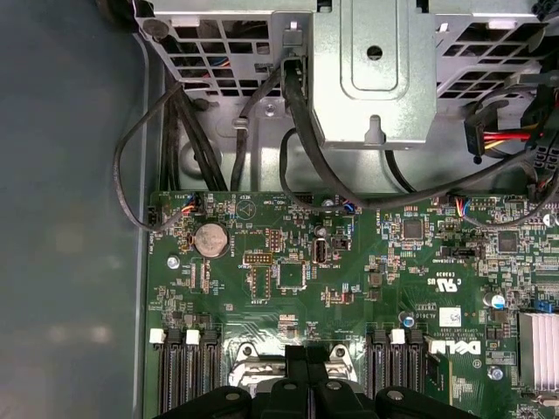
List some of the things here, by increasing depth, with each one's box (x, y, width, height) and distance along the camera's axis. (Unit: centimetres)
1. black cable: [285, 69, 250, 141]; 14.2 cm
2. black cable: [230, 68, 51, 123]; 18.8 cm
3. silver heatsink: [519, 313, 40, 78]; 19.6 cm
4. black cable: [471, 86, 64, 28]; 19.8 cm
5. black memory slot: [406, 344, 17, 48]; 20.2 cm
6. black memory slot: [155, 346, 12, 69]; 20.2 cm
7. black memory slot: [389, 344, 18, 43]; 20.2 cm
8. black memory slot: [168, 345, 13, 64]; 20.4 cm
9. black memory slot: [185, 345, 14, 56]; 20.4 cm
10. black memory slot: [367, 330, 23, 68]; 20.4 cm
11. green motherboard: [144, 192, 415, 227]; 20.9 cm
12. black cable: [280, 128, 65, 84]; 21.2 cm
13. black cable: [384, 150, 33, 43]; 21.8 cm
14. black cable: [174, 95, 43, 96]; 22.0 cm
15. black cable: [174, 92, 53, 99]; 22.3 cm
16. black cable: [159, 103, 13, 87]; 22.7 cm
17. black cable: [169, 103, 12, 87]; 23.1 cm

